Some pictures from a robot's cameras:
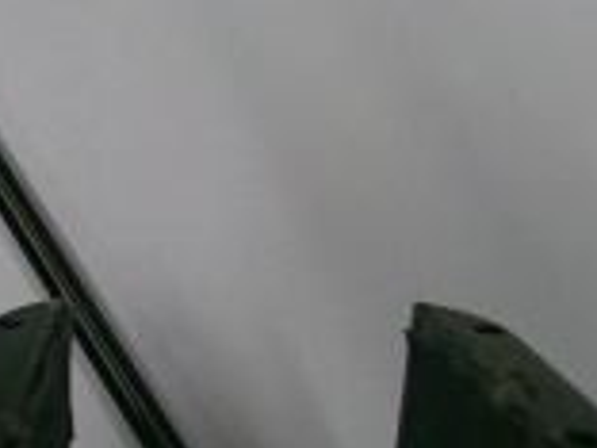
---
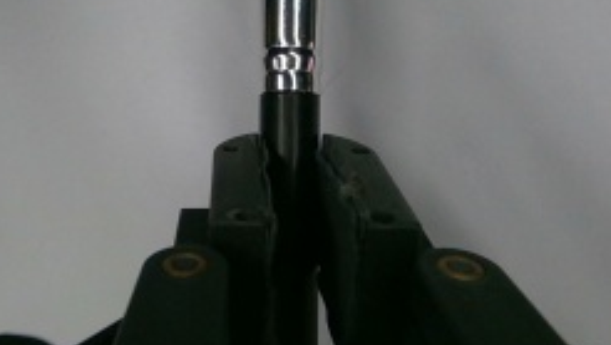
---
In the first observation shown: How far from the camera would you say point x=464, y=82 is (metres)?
0.155 m
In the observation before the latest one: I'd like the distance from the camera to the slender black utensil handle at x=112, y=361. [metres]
0.131 m
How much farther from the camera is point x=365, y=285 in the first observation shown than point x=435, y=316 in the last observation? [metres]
0.075 m
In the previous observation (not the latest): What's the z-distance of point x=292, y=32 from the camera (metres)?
0.156 m
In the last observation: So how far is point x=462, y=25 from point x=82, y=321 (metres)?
0.126 m
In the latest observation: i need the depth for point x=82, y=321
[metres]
0.134 m
